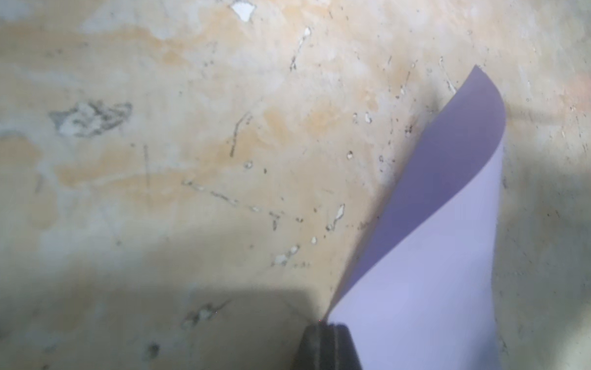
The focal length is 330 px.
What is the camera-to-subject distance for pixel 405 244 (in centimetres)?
10.5

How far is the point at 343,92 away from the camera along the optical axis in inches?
4.09

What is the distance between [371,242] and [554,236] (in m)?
0.17

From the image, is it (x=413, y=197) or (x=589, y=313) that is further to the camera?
(x=589, y=313)

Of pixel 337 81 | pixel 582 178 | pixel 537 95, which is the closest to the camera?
pixel 337 81

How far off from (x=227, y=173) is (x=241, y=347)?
0.04 metres

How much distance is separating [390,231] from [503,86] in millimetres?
131

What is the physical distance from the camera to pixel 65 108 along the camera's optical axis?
0.222 ft

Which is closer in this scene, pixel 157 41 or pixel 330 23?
pixel 157 41

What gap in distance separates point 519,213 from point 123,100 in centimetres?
19.0

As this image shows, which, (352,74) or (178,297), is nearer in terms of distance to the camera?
(178,297)

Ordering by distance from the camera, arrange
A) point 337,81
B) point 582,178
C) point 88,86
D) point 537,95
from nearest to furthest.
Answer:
point 88,86
point 337,81
point 537,95
point 582,178

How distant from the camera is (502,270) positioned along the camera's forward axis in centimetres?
15.1

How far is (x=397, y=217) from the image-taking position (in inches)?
4.24

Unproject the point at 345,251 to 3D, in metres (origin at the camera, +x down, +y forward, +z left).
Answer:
(0.018, 0.098, -0.015)

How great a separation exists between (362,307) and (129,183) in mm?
69

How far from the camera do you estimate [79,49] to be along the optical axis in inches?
2.72

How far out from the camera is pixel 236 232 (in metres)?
0.08

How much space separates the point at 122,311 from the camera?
70mm

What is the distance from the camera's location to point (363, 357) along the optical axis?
97 millimetres

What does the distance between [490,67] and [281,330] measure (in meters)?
0.17

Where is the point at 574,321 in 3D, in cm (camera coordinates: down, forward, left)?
(8.1, 19.7, -17.7)

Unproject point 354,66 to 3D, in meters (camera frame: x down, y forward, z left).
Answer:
(-0.038, 0.107, -0.020)
